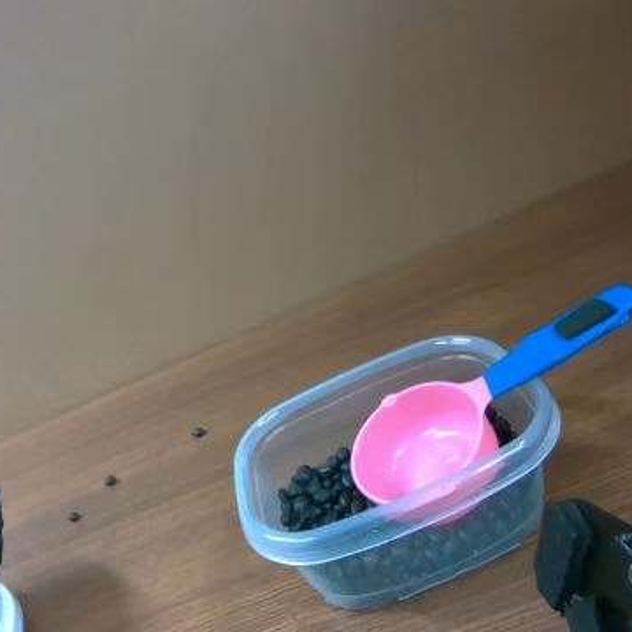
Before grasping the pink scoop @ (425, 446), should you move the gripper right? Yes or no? Yes
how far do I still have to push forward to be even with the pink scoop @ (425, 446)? Approx. 0.171 m
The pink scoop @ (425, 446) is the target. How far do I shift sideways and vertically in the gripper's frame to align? Right by 0.076 m, down by 0.115 m
